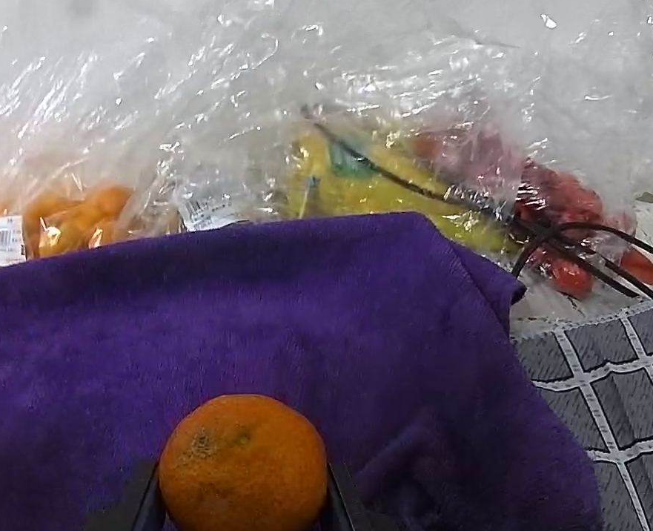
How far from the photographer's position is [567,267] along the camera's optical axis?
227 millimetres

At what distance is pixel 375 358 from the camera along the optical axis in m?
0.183

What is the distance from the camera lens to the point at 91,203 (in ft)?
0.911

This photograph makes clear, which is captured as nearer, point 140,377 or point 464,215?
point 140,377

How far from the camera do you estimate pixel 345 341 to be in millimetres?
193

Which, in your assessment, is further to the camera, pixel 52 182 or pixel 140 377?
pixel 52 182

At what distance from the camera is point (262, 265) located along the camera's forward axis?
220 mm

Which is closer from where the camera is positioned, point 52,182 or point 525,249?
point 525,249

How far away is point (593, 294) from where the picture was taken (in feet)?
0.721

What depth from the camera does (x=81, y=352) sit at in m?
0.195

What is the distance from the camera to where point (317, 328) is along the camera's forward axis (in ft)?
0.660

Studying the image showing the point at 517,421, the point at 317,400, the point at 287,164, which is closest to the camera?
the point at 517,421

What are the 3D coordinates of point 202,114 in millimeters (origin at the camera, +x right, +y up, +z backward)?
(-73, 98, -271)

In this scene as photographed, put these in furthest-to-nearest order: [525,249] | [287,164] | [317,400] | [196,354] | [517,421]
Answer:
[287,164] > [525,249] > [196,354] > [317,400] > [517,421]

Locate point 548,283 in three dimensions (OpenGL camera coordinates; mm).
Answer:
(123, -4, -232)

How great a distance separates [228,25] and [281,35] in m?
0.044

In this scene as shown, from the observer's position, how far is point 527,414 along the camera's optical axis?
0.392ft

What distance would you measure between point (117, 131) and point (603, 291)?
0.314m

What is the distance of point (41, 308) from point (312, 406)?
0.162 m

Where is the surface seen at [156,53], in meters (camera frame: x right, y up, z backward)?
(-0.107, 0.150, -0.274)

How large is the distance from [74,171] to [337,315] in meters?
0.211

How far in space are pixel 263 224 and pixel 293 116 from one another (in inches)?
3.21

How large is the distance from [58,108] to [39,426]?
0.736ft
